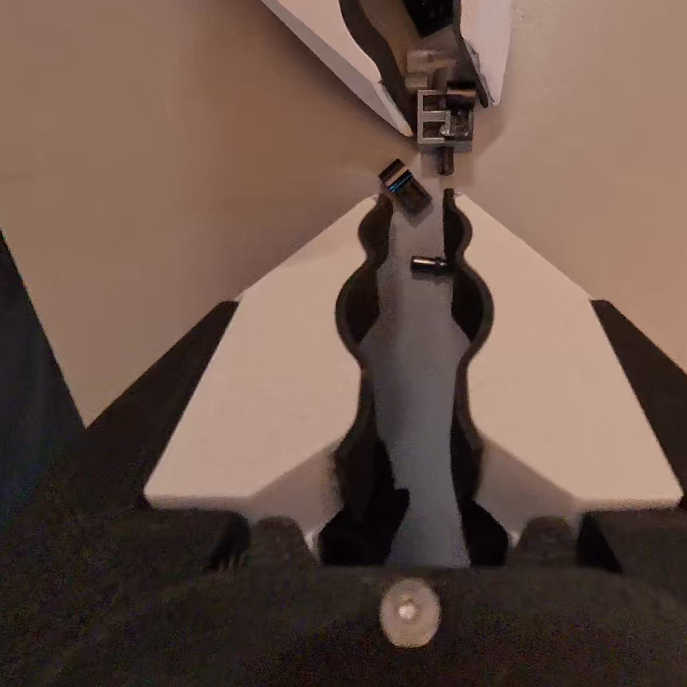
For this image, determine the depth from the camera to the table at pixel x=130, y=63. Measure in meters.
0.171
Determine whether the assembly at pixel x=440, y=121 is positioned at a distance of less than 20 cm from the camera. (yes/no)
Yes
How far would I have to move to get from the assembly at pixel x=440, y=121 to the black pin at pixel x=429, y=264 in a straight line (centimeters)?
4.2
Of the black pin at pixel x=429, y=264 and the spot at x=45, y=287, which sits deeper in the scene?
spot at x=45, y=287
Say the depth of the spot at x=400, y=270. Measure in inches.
6.2
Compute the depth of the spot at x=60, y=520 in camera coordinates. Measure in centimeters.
7.0
